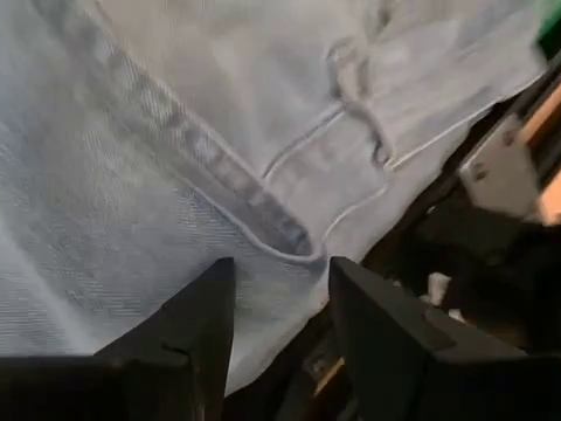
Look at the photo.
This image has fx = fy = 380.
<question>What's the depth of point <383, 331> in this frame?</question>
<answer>roughly 0.076 meters</answer>
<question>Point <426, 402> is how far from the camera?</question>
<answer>roughly 0.064 meters</answer>
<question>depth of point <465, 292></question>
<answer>roughly 0.185 meters</answer>
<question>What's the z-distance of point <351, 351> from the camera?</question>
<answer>roughly 0.093 meters</answer>
